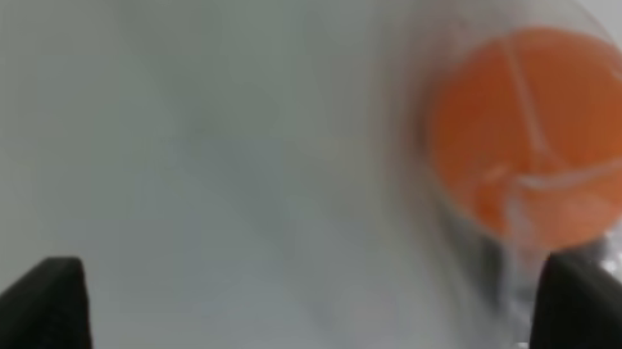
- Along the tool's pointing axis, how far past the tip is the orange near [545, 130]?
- About 109 mm along the axis.
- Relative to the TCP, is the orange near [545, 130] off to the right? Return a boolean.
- true
